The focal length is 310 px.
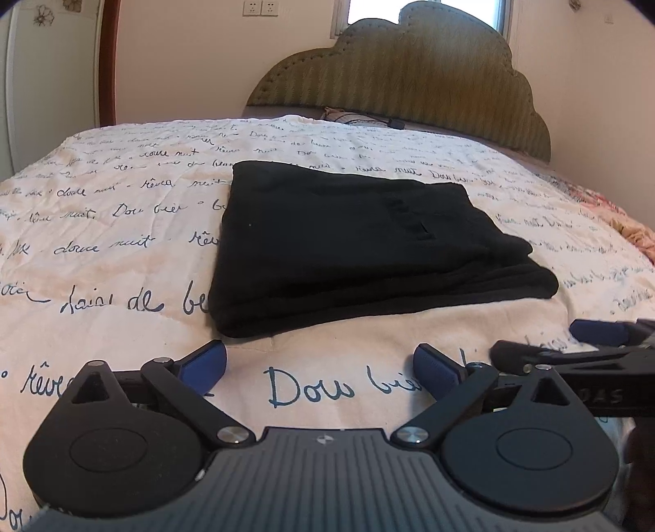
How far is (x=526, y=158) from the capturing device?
1516mm

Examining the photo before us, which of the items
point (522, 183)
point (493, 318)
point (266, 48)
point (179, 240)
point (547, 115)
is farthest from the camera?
point (547, 115)

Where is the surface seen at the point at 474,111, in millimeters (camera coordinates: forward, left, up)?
(1497, -905, 1004)

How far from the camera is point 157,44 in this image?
1008 millimetres

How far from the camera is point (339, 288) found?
0.17m

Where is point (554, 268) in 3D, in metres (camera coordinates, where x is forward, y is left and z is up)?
(0.247, -0.233, 0.009)

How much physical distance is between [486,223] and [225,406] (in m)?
0.26

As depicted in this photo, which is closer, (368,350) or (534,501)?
(534,501)

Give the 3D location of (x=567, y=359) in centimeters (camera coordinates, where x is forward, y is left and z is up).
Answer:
(10.8, -11.5, -3.9)

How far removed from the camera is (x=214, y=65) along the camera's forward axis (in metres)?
1.16

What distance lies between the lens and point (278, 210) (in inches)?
8.82

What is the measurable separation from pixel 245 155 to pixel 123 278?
0.944 ft

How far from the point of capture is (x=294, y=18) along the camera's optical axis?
109.0 centimetres

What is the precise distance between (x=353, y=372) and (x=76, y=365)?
0.459 ft

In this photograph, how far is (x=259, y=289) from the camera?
0.516 ft

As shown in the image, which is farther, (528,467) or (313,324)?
(313,324)

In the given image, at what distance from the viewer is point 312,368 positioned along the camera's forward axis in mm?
139

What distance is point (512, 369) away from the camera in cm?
13.6

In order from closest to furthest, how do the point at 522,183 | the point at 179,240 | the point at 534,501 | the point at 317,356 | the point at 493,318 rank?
the point at 534,501 < the point at 317,356 < the point at 493,318 < the point at 179,240 < the point at 522,183

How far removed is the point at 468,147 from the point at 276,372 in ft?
2.85

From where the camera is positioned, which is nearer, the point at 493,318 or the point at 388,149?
the point at 493,318

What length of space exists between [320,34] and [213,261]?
1534mm

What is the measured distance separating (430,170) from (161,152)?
0.42 meters
